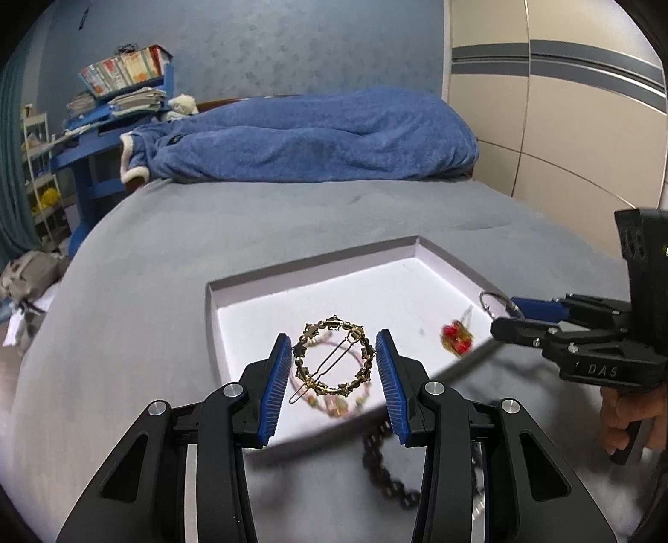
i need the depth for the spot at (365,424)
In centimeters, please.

About 16.3 cm.

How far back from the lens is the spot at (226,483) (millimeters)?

About 41 mm.

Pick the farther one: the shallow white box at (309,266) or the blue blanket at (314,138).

The blue blanket.

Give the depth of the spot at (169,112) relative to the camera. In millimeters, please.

About 1079 mm.

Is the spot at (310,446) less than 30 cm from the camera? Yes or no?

Yes.

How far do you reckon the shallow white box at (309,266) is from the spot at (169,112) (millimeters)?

About 1496 mm.

